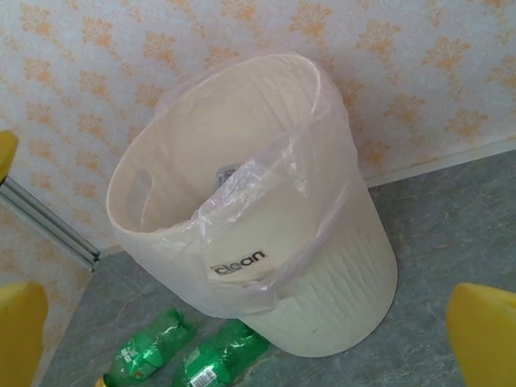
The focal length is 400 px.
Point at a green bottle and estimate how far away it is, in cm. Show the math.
Pixel: (151, 346)
Endpoints: (129, 341), (155, 370)
Size in the image = √((155 - 129)² + (370 - 341)²) = 39 px
Physical size ≈ 5.7 cm
Depth = focal length · physical size / size in the image = 400 · 5.7 / 39 = 58.5 cm
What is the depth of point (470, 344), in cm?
8.5
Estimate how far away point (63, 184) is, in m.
0.834
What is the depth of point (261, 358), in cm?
53.3
